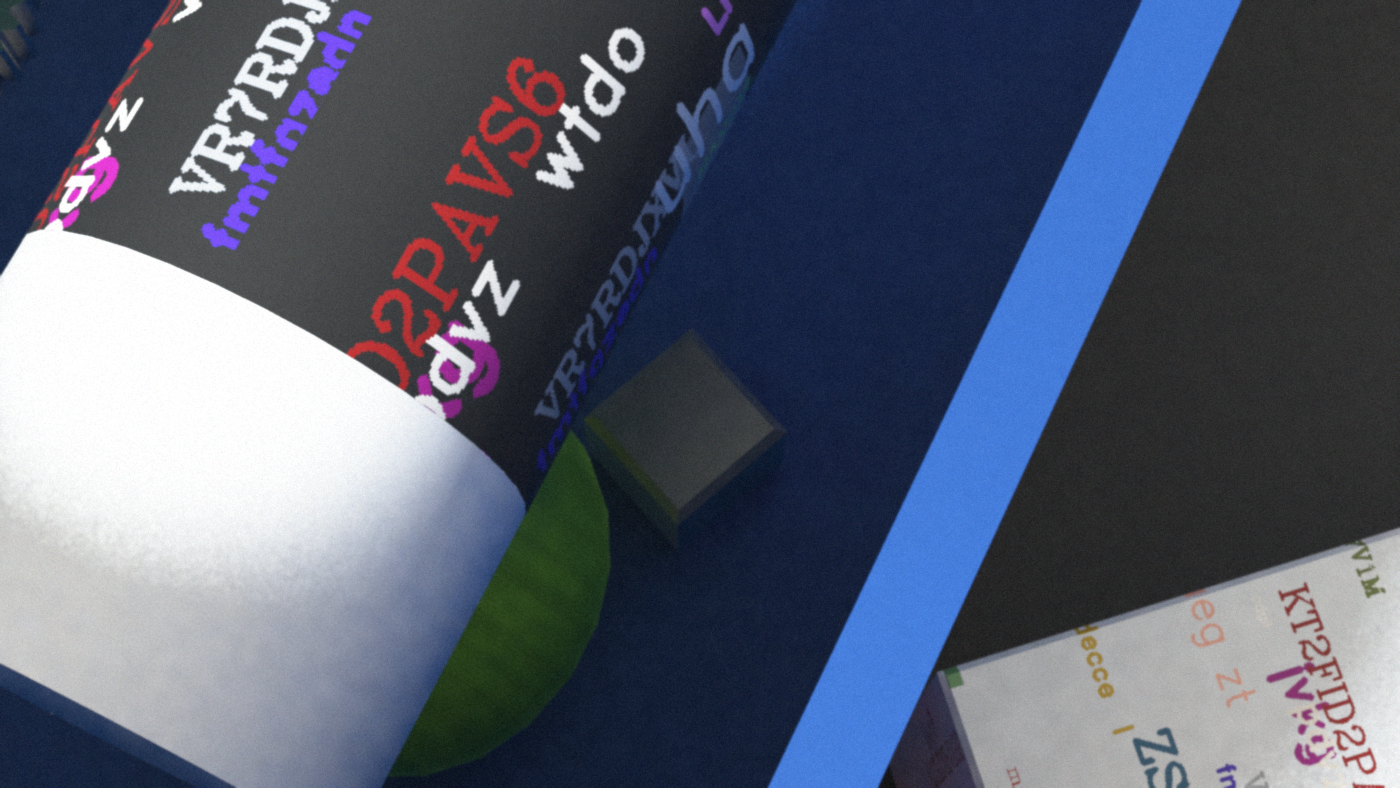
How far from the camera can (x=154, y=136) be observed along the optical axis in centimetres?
22.8

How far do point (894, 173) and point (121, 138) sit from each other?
0.15m

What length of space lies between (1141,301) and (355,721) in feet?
0.55

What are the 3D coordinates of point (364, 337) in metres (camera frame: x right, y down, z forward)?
(-0.032, -0.005, 0.221)

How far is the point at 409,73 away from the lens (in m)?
0.23

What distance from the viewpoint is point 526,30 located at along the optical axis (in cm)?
23.1

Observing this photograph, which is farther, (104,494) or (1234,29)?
(1234,29)

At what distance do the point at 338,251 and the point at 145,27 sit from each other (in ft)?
0.50

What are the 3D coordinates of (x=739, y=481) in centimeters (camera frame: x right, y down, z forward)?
(0.6, 1.2, 32.6)

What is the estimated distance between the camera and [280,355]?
0.716 ft

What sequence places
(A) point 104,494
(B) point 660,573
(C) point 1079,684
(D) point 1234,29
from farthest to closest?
(D) point 1234,29, (B) point 660,573, (C) point 1079,684, (A) point 104,494

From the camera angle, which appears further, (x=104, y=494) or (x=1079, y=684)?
(x=1079, y=684)

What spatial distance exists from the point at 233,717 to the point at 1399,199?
0.21 m

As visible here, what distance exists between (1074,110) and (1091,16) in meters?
0.02

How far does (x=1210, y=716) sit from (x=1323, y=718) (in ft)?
0.04

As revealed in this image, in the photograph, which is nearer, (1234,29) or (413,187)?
(413,187)

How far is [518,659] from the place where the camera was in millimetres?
286

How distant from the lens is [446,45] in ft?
0.75

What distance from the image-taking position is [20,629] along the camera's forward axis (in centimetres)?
20.9

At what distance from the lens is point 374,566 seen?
22.2 cm

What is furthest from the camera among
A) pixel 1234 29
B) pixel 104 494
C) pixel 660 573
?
pixel 1234 29

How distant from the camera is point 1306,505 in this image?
0.34m

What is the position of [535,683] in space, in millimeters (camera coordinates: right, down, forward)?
(-21, 36, 291)
